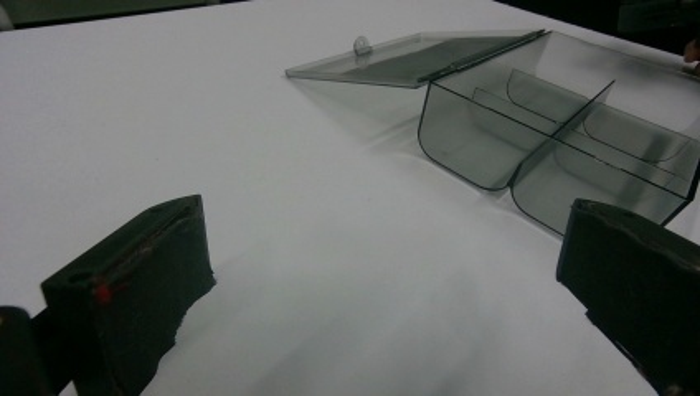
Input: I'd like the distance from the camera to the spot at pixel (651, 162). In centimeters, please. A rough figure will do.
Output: ~24 centimeters.
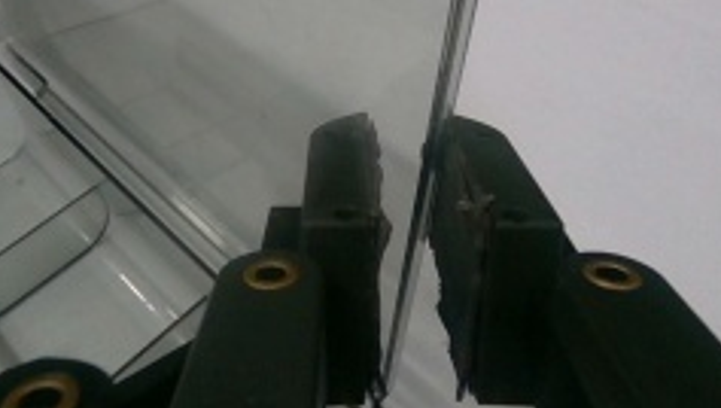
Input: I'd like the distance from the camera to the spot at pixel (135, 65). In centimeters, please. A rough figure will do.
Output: ~16 centimeters.
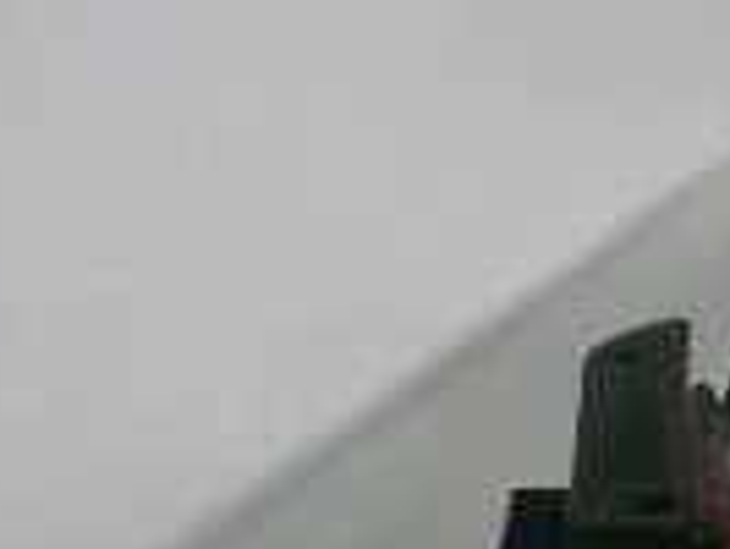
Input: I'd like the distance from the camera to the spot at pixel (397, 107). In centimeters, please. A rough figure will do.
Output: ~31 centimeters.
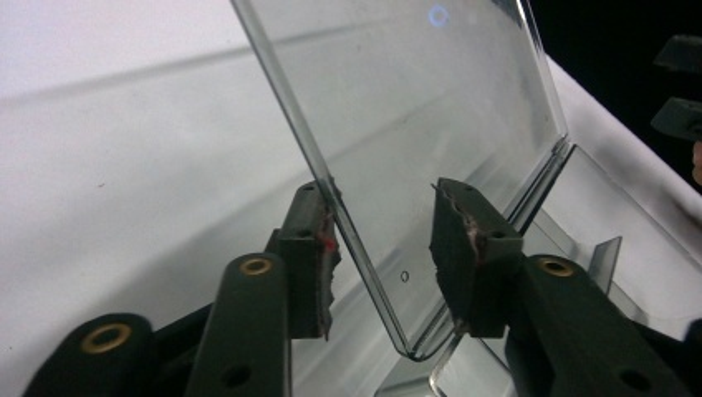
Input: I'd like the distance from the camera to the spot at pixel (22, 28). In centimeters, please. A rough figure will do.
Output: ~15 centimeters.
